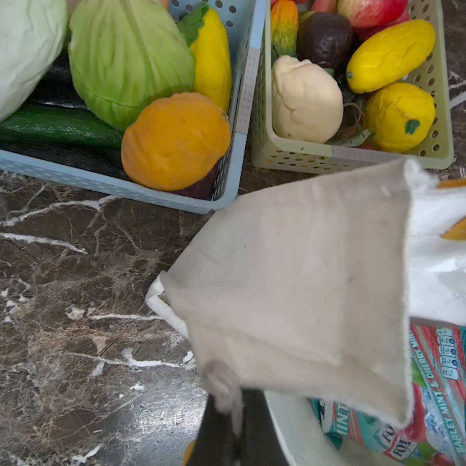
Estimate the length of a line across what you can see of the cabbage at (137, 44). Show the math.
Actual size ≈ 8.8 cm
Opposite edges: (73, 82), (175, 23)
Apparent size = sqrt((175 - 73)^2 + (82 - 23)^2) = 118 px
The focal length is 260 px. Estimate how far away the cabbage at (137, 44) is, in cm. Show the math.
Depth = focal length * actual size / apparent size = 260 * 8.8 / 118 = 19.4 cm
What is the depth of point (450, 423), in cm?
20.8
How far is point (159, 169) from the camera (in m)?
0.190
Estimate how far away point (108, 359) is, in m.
0.258
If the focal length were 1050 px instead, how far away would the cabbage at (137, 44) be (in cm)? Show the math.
Depth = focal length * actual size / apparent size = 1050 * 8.8 / 118 = 78.3 cm
